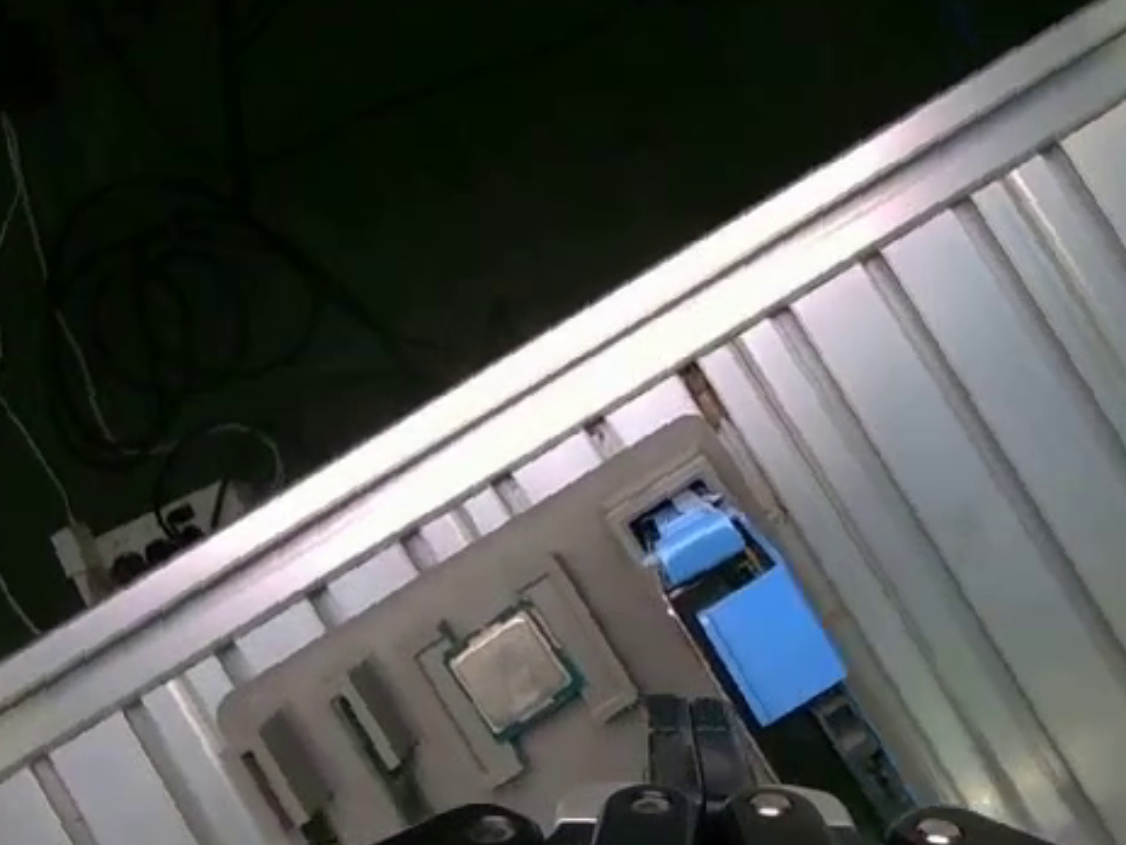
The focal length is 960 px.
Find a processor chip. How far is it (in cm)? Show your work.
Position in the image: (513, 673)
Edges: (482, 629), (538, 711)
Apparent span = √((538 - 482)² + (711 - 629)²) = 99 px
True span ≈ 3.4 cm
Distance = focal length × true span / apparent span = 960 × 3.4 / 99 = 33.0 cm
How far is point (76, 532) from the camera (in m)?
1.144
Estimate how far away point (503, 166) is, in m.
1.179
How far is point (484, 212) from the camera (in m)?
1.177
